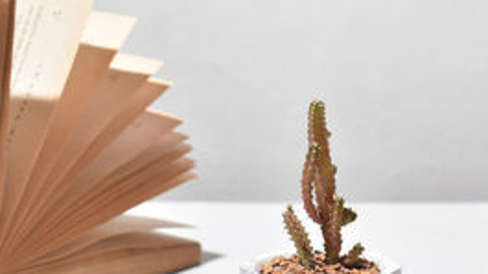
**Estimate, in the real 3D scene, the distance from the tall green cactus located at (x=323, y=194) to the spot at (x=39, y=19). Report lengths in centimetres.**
28.0

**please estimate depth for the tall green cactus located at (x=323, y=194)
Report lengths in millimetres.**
690

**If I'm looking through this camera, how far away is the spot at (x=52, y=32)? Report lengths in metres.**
0.854

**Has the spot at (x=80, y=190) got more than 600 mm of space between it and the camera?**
yes

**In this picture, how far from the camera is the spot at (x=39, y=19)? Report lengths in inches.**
34.4

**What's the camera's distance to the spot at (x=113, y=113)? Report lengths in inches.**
34.5

